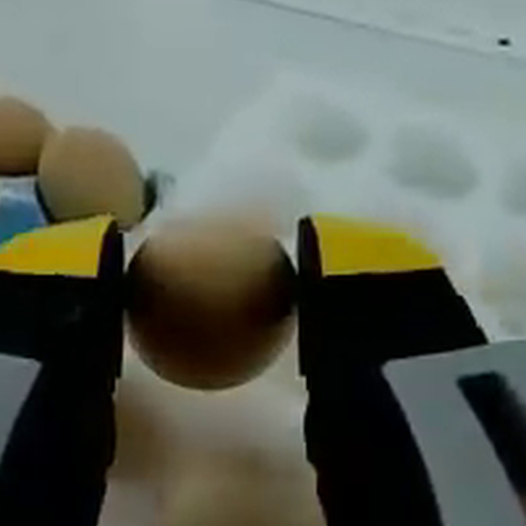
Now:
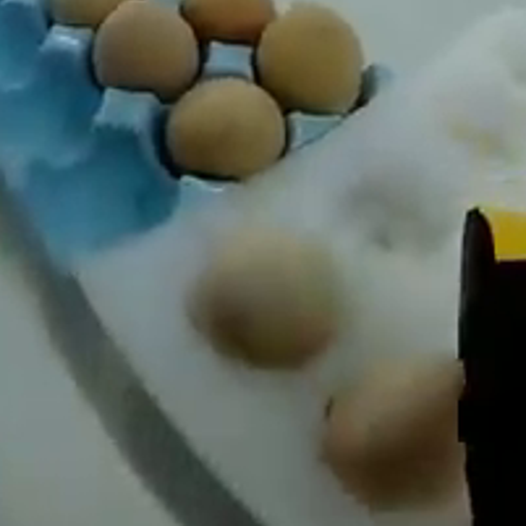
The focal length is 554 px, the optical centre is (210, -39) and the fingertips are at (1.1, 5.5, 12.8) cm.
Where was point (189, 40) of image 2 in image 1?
out of view
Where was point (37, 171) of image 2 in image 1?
out of view
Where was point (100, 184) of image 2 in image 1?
out of view
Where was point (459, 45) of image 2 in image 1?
[237, 129]
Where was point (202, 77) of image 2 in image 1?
out of view
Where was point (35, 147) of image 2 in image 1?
out of view
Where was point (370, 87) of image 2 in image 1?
[153, 195]
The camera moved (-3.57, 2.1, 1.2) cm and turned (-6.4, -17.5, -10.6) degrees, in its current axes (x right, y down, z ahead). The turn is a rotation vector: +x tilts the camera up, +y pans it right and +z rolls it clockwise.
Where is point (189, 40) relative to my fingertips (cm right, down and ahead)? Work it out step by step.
In image 1: out of view, so can't triangulate
Estimated depth: about 21.2 cm
Right of the camera = (x - centre x) * depth / focal length = (189 - 210) * 21.2 / 554 = -0.8 cm
Down from the camera = (y - centre y) * depth / focal length = (40 - (-39)) * 21.2 / 554 = 3.0 cm
Offset = (right, down, depth) - fingertips = (-0.8, 3.0, 21.2) - (1.1, 5.5, 12.8) = (-1.9, -2.5, 8.4) cm
Between the fingers? no
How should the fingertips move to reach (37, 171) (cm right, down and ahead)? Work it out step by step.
In image 1: out of view, so can't triangulate
Estimated depth: about 17.0 cm
Right of the camera: about -5.8 cm
Down from the camera: about 7.1 cm
Offset = (right, down, depth) - fingertips = (-5.8, 7.1, 17.0) - (1.1, 5.5, 12.8) = (-6.9, 1.6, 4.2) cm
Between the fingers? no
